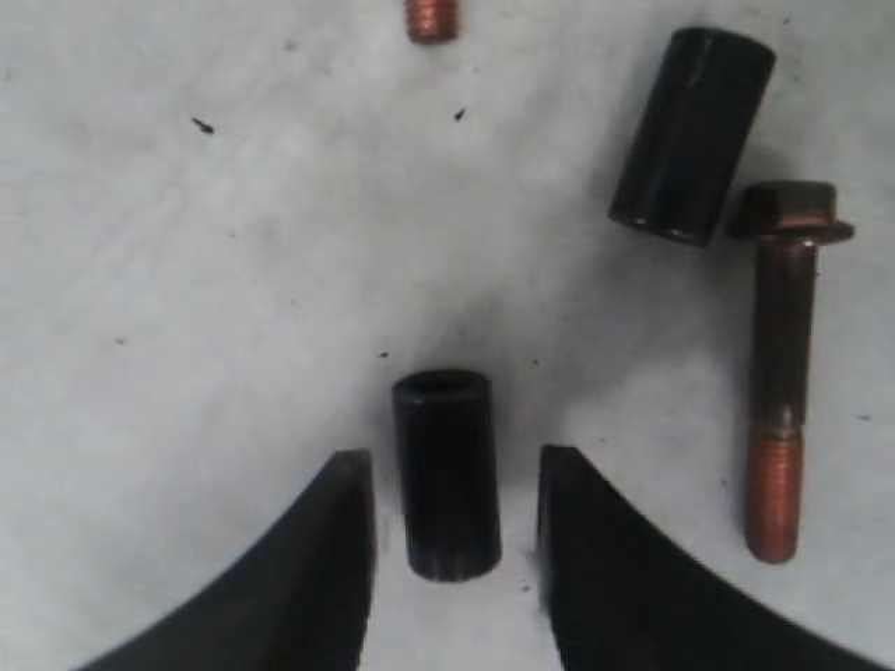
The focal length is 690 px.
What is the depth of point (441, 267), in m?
0.132
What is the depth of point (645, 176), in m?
0.118
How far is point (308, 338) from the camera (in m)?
0.131
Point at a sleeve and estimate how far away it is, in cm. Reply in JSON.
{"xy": [448, 477], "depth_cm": 12.2}
